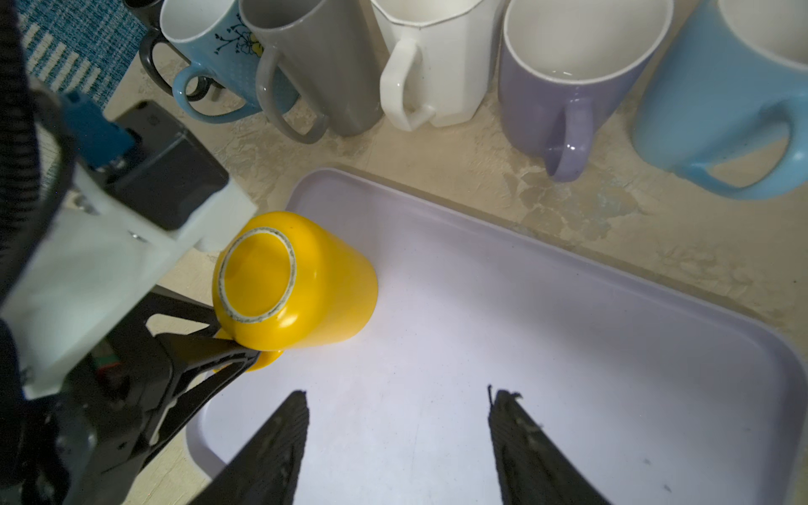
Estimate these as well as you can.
To separate the handle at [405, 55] from the light blue mug at [725, 100] by inserting the gripper between them, on which side of the handle does it enter in the image, right or left?
right
Turning the picture 90 degrees clockwise into portrait, which half would hold the light blue mug at [725, 100], the top or bottom?
bottom
Ranked by vertical place in the image, with rank 1 nearest the top edge, which of the gray mug at [312, 35] or the yellow mug at [296, 285] has the higher-numbered rank?
the yellow mug
If the gripper closed right now aiming at the yellow mug at [296, 285], on which side of the gripper, from the camera's view, would the yellow mug at [296, 285] be left behind, right or left?
left
In the camera's view, which direction should the gripper travel to get farther from the gray mug at [312, 35], left or right?
right
